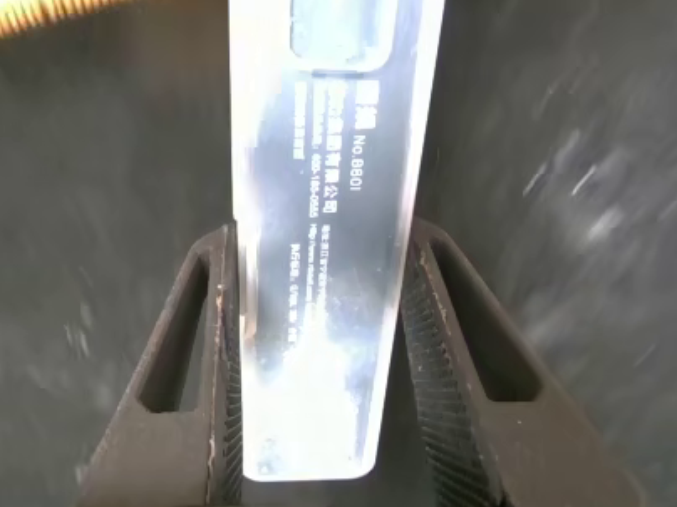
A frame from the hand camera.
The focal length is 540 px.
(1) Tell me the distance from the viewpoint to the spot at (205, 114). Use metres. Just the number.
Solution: 0.184
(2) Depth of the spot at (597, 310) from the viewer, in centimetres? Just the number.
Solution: 23.1
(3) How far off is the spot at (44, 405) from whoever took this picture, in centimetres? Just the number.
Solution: 20.0
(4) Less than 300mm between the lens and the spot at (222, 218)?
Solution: yep
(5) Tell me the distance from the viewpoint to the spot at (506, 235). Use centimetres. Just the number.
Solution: 21.5
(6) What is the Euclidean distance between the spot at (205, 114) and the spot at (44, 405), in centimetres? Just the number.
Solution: 13.0
